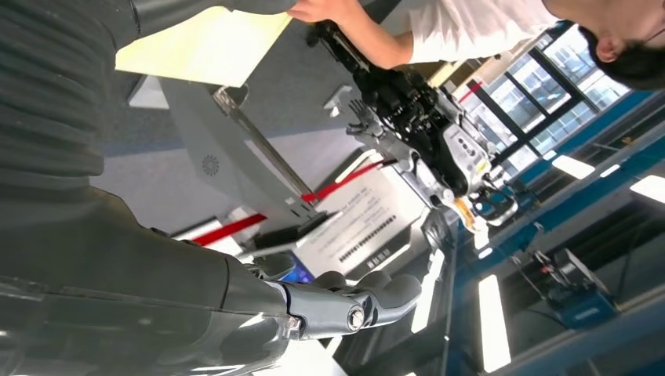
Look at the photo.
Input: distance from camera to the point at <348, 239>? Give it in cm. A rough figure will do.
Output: about 860 centimetres
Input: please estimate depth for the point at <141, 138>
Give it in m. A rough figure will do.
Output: about 1.86 metres
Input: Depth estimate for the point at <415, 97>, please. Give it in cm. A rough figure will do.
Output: about 210 centimetres
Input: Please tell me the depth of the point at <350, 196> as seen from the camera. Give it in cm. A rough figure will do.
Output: about 845 centimetres
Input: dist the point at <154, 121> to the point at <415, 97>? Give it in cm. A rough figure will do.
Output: about 152 centimetres
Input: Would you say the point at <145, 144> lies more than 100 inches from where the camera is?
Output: no
